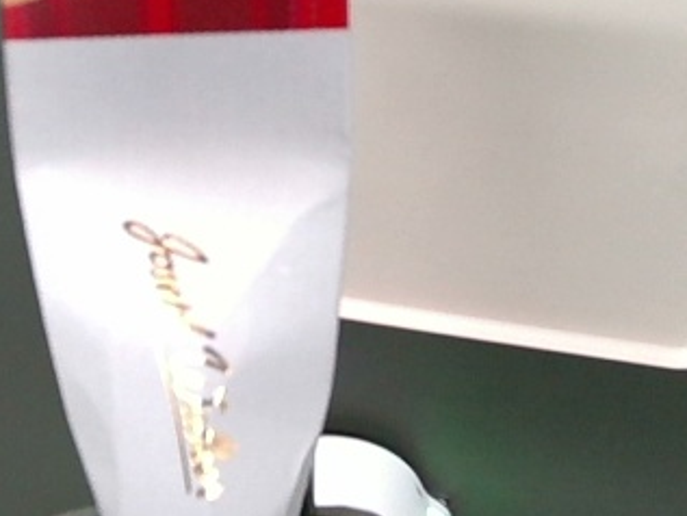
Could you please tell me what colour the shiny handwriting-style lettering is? Gold
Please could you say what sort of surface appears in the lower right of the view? A dark, greenish surface
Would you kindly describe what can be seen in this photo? A white package with shiny script lettering and a red band at its top fills much of the left side, close to the camera. To the right is a plain, pale, flat-looking object with a lighter edge. Part of a rounded white object shows at the bottom, and the background is dark.
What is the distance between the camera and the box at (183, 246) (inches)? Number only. 3
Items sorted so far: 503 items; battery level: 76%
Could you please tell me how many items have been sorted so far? 503 items
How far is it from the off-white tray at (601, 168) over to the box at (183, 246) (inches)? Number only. 17
